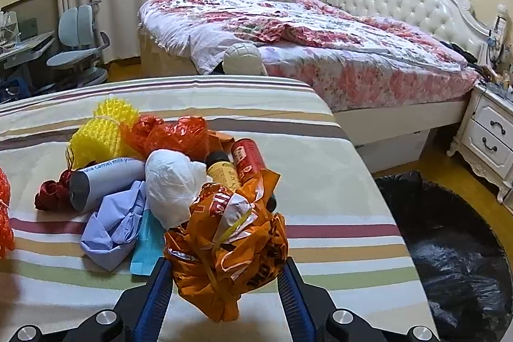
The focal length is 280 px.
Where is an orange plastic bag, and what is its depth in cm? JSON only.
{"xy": [231, 250], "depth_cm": 9.9}
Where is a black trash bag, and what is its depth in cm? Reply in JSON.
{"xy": [458, 255], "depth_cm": 30.5}
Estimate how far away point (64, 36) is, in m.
1.872
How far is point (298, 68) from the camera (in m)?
0.672
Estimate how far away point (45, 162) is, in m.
0.251
